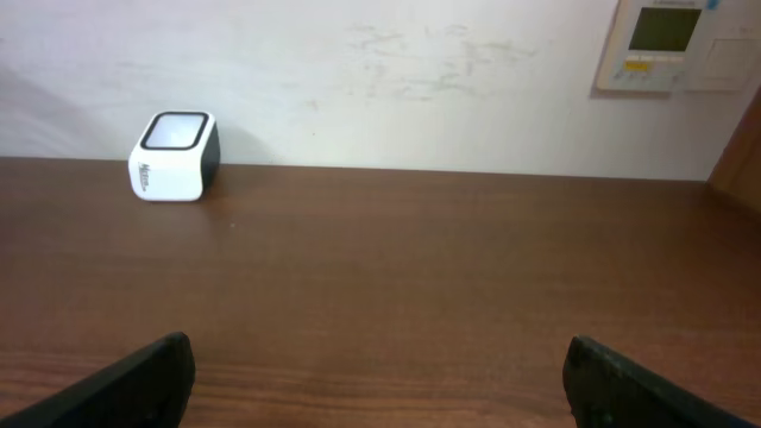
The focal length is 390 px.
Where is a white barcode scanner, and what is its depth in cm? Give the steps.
Location: (175, 152)
Edge pixels: (130, 156), (219, 156)
Apparent span = 219 - 130 = 89 px
True span: about 11.6 cm
Distance from the camera = focal length * true span / apparent span = 390 * 11.6 / 89 = 50.8 cm
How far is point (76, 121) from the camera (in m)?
0.60
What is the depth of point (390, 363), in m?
0.30
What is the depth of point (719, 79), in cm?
57.7
